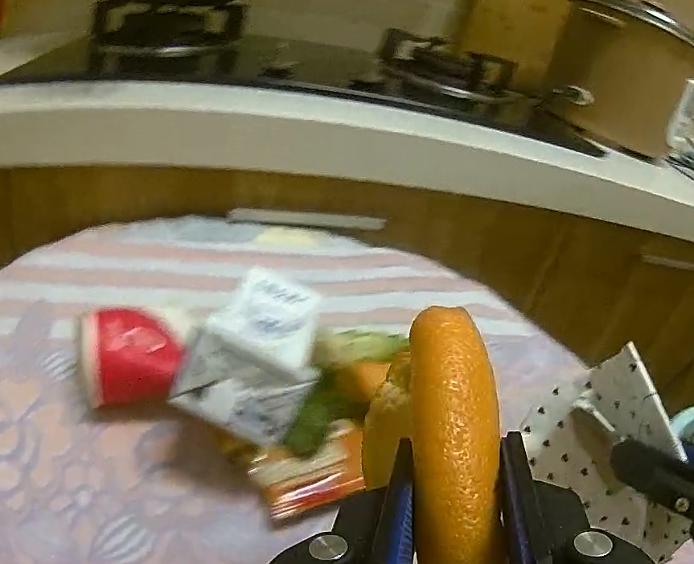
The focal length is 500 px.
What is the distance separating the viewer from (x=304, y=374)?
20.5cm

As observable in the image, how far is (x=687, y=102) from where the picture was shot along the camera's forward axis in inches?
23.62

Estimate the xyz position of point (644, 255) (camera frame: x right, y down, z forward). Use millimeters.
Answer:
(389, -43, 569)

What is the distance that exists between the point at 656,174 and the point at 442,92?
330 millimetres

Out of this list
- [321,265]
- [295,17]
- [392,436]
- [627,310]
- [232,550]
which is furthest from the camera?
[295,17]

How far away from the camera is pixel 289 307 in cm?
30.0

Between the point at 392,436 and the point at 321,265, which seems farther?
the point at 321,265

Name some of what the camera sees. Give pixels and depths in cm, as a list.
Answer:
- crumpled carton [255, 361]: 20.4 cm
- red cup [130, 357]: 23.7 cm

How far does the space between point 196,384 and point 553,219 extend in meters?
0.442

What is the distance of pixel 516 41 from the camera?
2.900 feet

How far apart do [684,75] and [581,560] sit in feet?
2.587

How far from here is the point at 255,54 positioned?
1.949 ft

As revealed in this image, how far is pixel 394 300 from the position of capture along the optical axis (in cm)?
38.9

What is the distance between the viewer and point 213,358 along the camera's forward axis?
0.662ft

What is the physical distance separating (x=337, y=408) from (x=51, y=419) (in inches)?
6.67

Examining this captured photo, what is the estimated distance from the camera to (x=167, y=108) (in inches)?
14.46

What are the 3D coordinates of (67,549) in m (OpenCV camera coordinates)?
(-0.142, 0.117, 0.183)

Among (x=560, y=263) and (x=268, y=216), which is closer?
(x=268, y=216)
